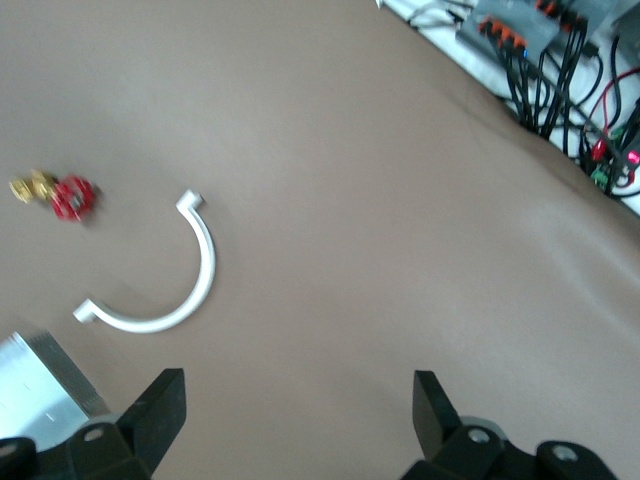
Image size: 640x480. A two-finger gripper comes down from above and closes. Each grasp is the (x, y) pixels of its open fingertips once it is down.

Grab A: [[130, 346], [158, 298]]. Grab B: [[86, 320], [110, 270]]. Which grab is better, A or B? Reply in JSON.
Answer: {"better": "A", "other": "off_balance"}

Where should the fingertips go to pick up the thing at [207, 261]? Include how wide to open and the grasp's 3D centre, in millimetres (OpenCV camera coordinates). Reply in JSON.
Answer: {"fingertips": [[183, 293], [204, 312]], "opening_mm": 33, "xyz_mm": [-154, 70, 460]}

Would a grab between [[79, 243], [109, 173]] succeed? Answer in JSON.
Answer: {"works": false, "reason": "misses"}

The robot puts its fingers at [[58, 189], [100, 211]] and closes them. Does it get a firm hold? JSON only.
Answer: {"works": true}

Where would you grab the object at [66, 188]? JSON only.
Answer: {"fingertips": [[62, 234], [96, 166]]}

